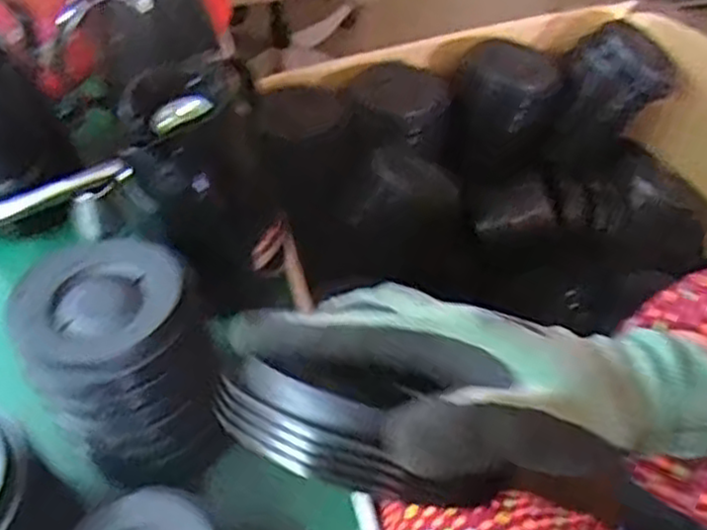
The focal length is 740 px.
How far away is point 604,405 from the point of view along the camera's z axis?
0.924 feet

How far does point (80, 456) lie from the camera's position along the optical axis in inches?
22.19

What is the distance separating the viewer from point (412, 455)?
0.240 m

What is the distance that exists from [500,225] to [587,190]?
13.3 cm

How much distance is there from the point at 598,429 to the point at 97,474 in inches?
16.58

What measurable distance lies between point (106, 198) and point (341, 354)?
1.532 feet

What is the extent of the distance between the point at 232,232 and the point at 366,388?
13.88 inches

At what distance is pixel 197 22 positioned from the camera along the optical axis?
0.693 metres

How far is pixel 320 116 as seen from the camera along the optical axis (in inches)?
35.37

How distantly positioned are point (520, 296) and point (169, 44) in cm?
52.1

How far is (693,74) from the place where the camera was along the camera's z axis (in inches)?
37.15

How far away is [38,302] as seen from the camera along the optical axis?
0.503m

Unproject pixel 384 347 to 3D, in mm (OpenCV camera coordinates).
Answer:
(12, 33, 292)

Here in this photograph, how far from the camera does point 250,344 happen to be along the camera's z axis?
0.973 feet

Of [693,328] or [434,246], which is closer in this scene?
[693,328]

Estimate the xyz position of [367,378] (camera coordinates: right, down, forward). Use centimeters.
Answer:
(0.6, 4.6, 29.7)

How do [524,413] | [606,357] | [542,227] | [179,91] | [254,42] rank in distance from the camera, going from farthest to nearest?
[254,42]
[542,227]
[179,91]
[606,357]
[524,413]

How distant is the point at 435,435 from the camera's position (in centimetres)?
23.9

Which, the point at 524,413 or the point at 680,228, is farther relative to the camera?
the point at 680,228

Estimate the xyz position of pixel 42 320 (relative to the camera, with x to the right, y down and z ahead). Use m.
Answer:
(-0.209, 0.037, 0.493)

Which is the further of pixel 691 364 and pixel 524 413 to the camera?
pixel 691 364

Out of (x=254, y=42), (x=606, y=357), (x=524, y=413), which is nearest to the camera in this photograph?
(x=524, y=413)

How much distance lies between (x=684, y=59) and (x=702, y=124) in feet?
0.291
